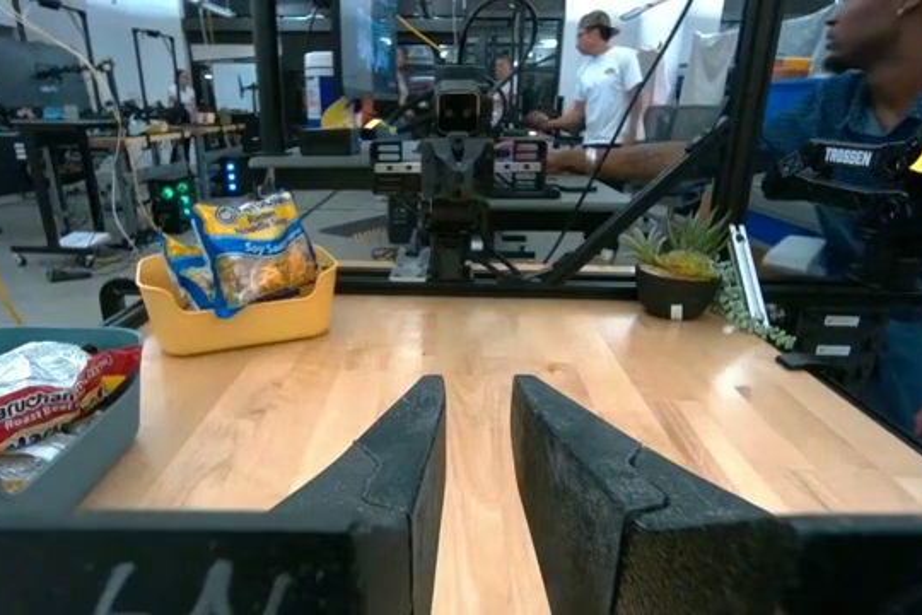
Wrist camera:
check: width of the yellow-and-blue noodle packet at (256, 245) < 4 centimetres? no
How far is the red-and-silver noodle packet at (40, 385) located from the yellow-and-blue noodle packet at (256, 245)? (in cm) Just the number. 24.8
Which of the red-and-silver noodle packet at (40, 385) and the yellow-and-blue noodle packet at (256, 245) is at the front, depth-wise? red-and-silver noodle packet
